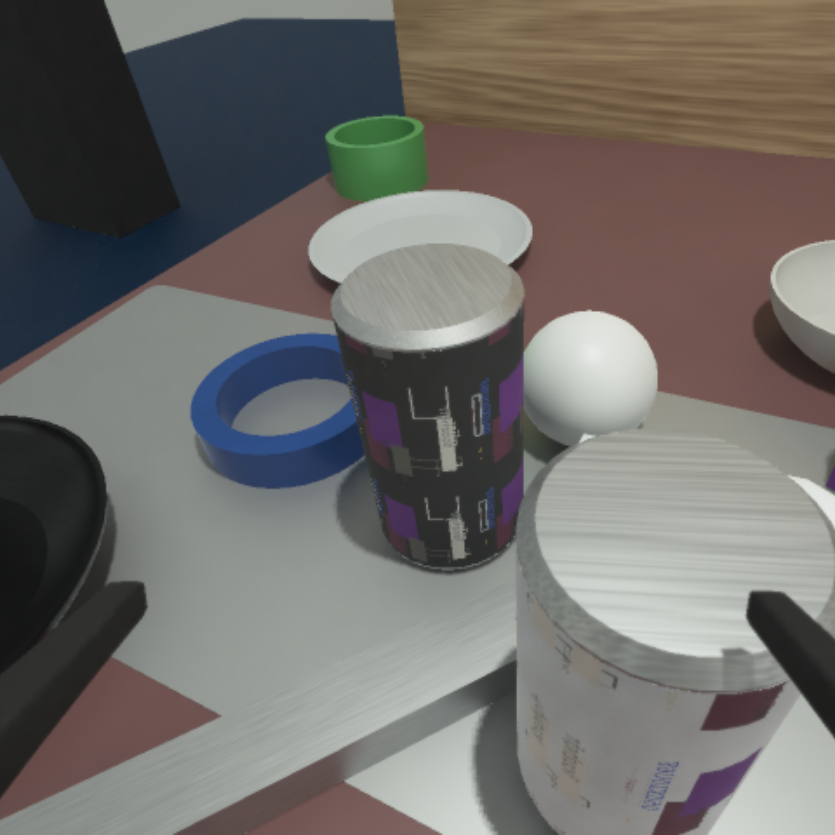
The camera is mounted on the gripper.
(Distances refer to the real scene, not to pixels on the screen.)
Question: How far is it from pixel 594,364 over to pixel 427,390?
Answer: 10.3 cm

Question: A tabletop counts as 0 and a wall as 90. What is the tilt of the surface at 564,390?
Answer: 63°

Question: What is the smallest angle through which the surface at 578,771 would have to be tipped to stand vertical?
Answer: 0°

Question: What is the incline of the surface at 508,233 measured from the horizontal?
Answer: 26°

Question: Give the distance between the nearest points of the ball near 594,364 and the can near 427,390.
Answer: 2.0 cm

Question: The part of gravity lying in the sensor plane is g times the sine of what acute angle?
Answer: 49°

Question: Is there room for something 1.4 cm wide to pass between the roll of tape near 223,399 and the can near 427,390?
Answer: yes

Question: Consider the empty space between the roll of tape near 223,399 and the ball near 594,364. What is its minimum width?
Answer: 7.2 cm

